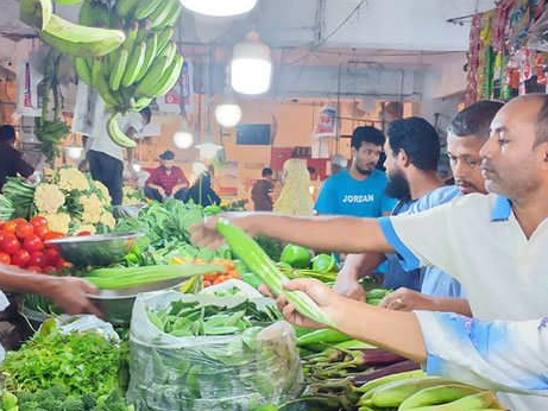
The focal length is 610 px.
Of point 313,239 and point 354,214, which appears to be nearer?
point 313,239

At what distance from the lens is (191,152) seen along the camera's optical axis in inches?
756

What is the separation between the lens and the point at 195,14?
6576mm

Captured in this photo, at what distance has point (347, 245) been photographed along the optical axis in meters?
2.43

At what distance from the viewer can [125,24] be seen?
3.81 m

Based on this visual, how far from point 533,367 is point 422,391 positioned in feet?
1.08

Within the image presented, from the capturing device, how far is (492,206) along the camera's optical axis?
90.5 inches

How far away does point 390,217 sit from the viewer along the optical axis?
2.46 m

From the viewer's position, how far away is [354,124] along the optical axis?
690 inches

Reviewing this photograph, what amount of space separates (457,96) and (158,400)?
12271mm

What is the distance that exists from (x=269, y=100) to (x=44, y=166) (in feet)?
31.5

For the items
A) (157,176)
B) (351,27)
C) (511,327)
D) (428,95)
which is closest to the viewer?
(511,327)

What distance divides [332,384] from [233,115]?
6.64m

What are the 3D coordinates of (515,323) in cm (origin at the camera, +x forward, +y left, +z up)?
(172, -67, -33)

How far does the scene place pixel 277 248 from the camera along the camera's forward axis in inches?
203

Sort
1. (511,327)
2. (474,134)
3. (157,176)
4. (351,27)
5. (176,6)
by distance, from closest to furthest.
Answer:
1. (511,327)
2. (474,134)
3. (176,6)
4. (351,27)
5. (157,176)

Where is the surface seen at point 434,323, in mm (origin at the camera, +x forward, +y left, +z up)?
(1732, -452, -334)

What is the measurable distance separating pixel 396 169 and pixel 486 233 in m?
1.90

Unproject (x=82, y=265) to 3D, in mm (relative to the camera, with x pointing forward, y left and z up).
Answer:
(2859, 905, -284)

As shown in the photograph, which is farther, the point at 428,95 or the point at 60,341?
the point at 428,95

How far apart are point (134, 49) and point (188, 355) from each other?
264 cm

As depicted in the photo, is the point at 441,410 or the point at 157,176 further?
the point at 157,176

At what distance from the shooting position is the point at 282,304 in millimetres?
1777
